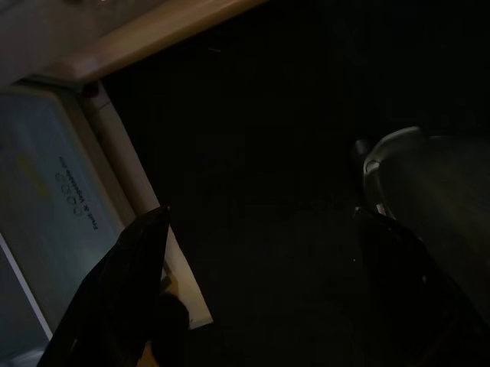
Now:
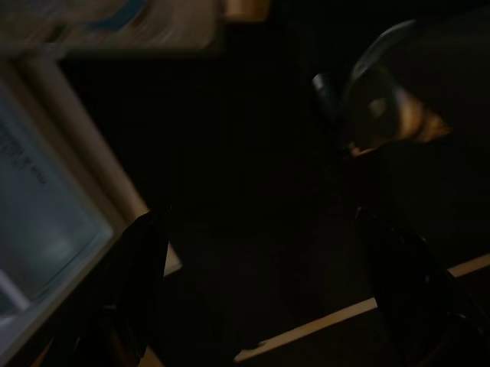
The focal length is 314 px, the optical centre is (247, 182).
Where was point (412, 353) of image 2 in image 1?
on the gripper
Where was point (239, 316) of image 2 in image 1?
out of view
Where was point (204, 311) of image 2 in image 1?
out of view
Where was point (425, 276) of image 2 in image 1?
on the gripper
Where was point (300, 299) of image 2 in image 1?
out of view
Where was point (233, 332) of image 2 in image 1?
out of view
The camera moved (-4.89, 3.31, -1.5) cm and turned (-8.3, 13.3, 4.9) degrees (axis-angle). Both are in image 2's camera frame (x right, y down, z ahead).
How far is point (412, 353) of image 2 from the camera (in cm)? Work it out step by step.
Same point in image 1: it moves with the camera, so can't triangulate
Depth by eye ~ 7.3 cm
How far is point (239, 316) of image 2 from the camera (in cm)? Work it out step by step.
Same point in image 1: out of view, so can't triangulate
Depth by eye ~ 82.1 cm
